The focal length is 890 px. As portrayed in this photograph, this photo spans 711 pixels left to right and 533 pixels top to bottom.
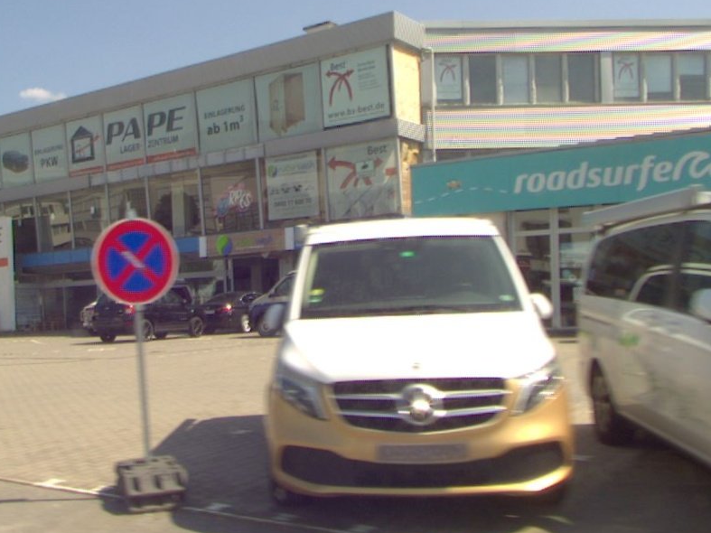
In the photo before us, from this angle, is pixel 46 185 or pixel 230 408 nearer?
pixel 230 408

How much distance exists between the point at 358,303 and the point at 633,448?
8.71ft

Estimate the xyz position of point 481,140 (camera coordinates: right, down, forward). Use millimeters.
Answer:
(4603, -4573, 35329)

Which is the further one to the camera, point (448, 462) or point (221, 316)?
point (221, 316)

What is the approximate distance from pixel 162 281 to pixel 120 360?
12.8m

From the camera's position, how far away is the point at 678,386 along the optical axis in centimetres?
620

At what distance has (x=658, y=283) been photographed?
6597 mm

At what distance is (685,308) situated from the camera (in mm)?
6275

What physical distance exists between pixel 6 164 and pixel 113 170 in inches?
311

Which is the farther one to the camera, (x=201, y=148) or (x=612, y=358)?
(x=201, y=148)

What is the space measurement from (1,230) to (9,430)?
36.0 m

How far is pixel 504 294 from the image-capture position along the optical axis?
735 centimetres

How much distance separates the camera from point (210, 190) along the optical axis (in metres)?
37.4

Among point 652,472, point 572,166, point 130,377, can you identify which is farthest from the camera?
point 572,166

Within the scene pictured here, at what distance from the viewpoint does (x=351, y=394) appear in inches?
209

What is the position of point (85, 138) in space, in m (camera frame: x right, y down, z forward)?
(-12.77, -5.88, 40.94)

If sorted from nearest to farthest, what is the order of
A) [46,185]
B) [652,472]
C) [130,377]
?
[652,472] < [130,377] < [46,185]

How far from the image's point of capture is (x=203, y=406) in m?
10.9

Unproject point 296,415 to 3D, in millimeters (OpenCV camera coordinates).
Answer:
(-369, 873, 5418)

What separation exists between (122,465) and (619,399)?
414 cm

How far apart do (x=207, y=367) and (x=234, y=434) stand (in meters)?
7.61

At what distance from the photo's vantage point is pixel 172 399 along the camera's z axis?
38.5ft

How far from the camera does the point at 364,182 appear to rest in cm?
3386
